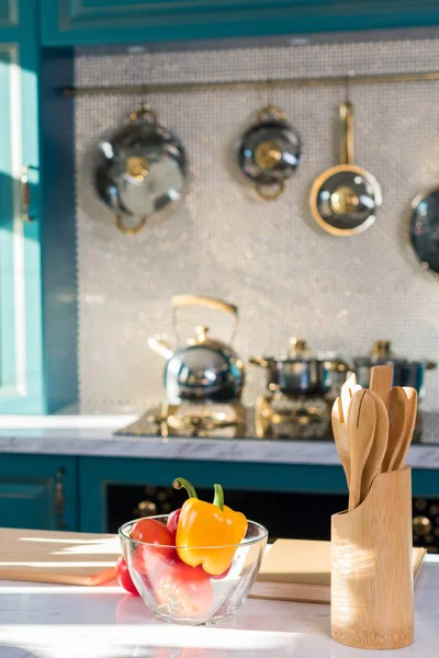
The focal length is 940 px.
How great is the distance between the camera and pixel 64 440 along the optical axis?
2330 millimetres

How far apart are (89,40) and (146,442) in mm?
1116

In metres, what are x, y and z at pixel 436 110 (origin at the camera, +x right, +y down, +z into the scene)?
(0.63, -0.63, 2.71)

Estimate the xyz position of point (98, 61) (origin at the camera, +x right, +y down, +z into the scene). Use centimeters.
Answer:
(-38, -83, 291)

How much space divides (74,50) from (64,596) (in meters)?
2.03

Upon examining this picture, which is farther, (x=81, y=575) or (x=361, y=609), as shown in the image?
(x=81, y=575)

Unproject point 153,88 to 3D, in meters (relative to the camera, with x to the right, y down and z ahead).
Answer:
(-0.20, -0.73, 2.85)

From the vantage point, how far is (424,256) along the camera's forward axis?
2732mm

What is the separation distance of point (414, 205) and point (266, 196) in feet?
1.44

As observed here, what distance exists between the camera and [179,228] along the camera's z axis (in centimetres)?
290

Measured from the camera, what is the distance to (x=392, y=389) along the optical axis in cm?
106

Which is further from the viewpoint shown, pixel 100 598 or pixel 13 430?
pixel 13 430

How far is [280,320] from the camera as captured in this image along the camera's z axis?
9.36ft

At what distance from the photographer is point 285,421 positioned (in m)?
2.46

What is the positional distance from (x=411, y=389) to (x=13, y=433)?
1.54m

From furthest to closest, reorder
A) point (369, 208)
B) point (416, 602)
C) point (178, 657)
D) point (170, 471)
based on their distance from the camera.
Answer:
point (369, 208) > point (170, 471) > point (416, 602) > point (178, 657)

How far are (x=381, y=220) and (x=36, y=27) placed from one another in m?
1.13

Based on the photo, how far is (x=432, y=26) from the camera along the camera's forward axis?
2.43 metres

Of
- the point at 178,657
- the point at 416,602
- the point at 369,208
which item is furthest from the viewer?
the point at 369,208

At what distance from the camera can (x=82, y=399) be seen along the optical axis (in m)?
2.98

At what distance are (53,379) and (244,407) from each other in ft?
1.86

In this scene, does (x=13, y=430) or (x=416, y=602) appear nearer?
(x=416, y=602)

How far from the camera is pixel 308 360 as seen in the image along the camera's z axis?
8.18 ft
